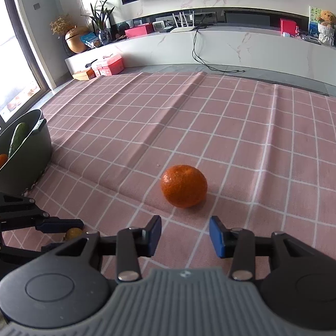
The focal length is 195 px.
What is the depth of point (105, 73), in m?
1.609
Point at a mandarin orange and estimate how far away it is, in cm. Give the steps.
Position in the image: (184, 186)
Edge pixels: (160, 188), (207, 184)
Size in the image = √((207 - 160)² + (188 - 184)²) = 47 px
Physical size ≈ 4.6 cm
Distance from the camera = focal length × physical size / size in the image = 195 × 4.6 / 47 = 19.1 cm
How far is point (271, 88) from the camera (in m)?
0.336
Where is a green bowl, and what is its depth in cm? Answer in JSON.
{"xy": [34, 155], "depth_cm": 24.7}
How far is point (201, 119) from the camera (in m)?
0.298
